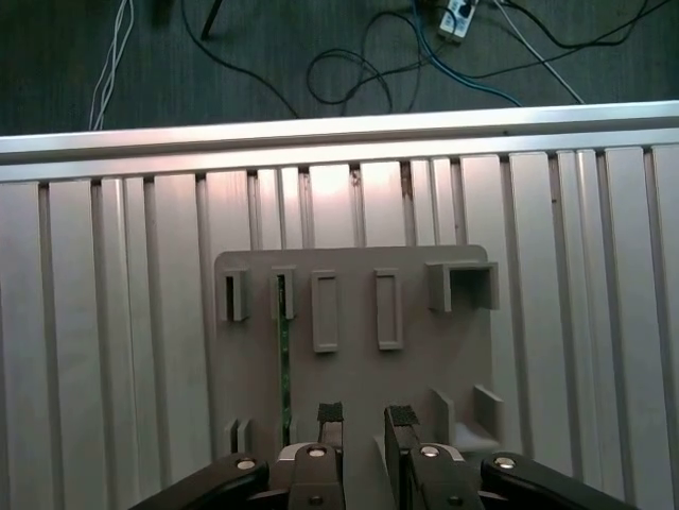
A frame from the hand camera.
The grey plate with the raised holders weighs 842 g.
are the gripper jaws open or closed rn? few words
Open, with a gap between them
How far are the slatted metal tabletop at (105, 318) and the dark floor at (266, 44) from each other? (in centimeters) Just the number.
108.3
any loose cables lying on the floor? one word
Yes
Which is farther from the spot the photo was taken from, the slatted metal tabletop at (105, 318) or the spot at pixel (197, 44)?
spot at pixel (197, 44)
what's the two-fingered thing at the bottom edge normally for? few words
Gripping and holding objects
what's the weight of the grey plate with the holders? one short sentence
The grey plate weighs 842 g.
Camera distance of the dark floor at (266, 44)? (in centimeters) Just the number.
118.0
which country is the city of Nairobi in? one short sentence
Nairobi is in Kenya.
